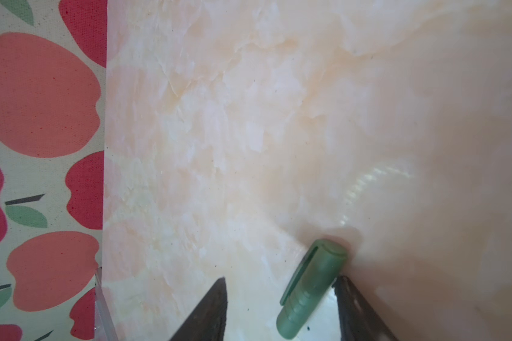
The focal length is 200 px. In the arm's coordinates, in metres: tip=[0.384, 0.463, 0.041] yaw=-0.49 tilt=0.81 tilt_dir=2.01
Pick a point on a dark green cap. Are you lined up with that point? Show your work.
Dark green cap: at (312, 289)
Going straight down, the gripper lands at: (298, 273)
Gap right in the picture: about 0.010 m
Gap up in the picture: about -0.004 m
Picture right, in the arm's axes = (cos(yaw), sin(yaw)) = (cos(-0.49), sin(-0.49)) = (0.882, -0.471)
Picture up, in the arm's axes = (-sin(yaw), cos(yaw)) = (0.471, 0.882)
Move = gap right * picture right + gap up * picture up = 0.010 * (0.882, -0.471) + (-0.004) * (0.471, 0.882) = (0.007, -0.008) m
New position = tip + move = (0.384, 0.463) + (0.007, -0.008) = (0.391, 0.455) m
Distance to move = sqrt(0.007^2 + (-0.008)^2) = 0.011 m
Lined up (within 0.02 m)? 0.011 < 0.02, so yes
